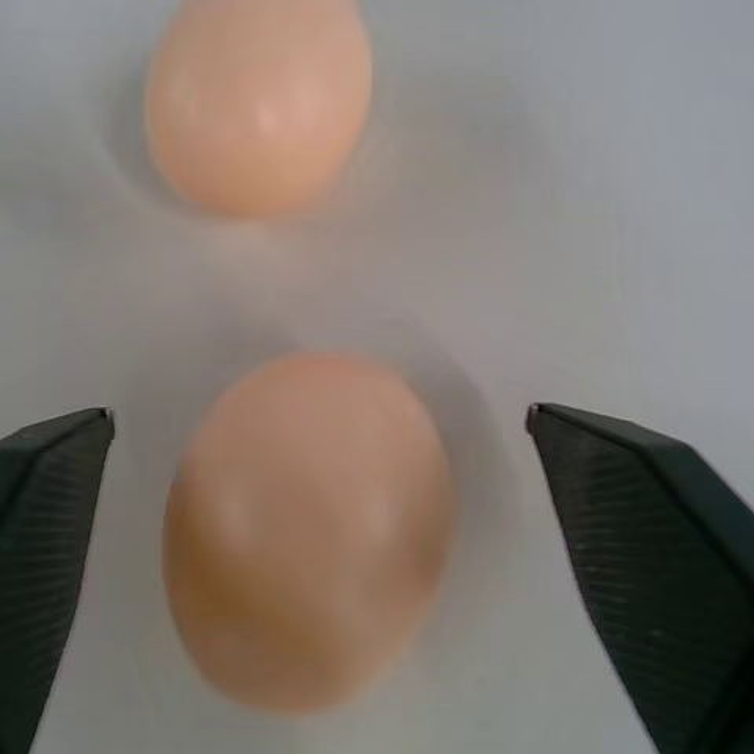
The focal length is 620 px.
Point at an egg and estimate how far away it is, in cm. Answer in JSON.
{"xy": [310, 511], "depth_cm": 7.8}
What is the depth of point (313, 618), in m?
0.076
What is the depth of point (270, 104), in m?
0.099
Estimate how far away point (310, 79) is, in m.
0.099
